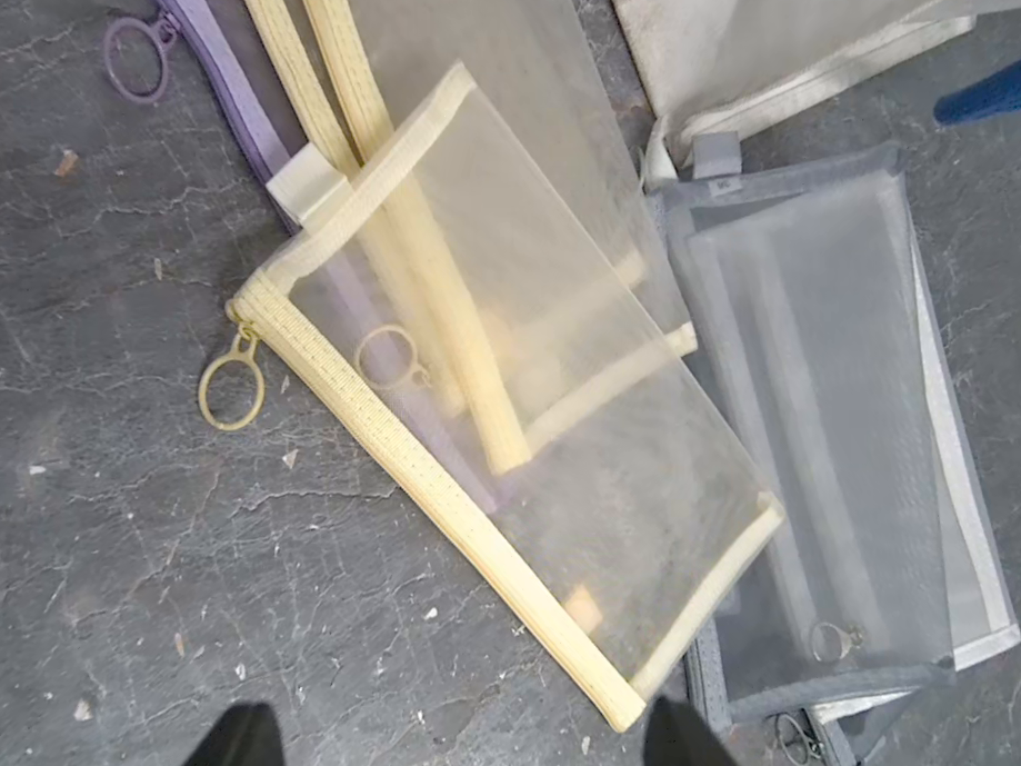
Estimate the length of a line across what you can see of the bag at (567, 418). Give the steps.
Actual span ≈ 22.7 cm
Edges: (310, 221), (750, 559)
Apparent span = √((750 - 310)² + (559 - 221)²) = 555 px
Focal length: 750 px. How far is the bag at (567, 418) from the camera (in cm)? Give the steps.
Distance from the camera = focal length × actual span / apparent span = 750 × 22.7 / 555 = 30.7 cm
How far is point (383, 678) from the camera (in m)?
0.270
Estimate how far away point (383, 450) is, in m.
0.265
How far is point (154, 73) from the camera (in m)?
0.252
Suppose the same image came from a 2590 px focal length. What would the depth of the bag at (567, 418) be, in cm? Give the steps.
Distance from the camera = focal length × actual span / apparent span = 2590 × 22.7 / 555 = 105.9 cm
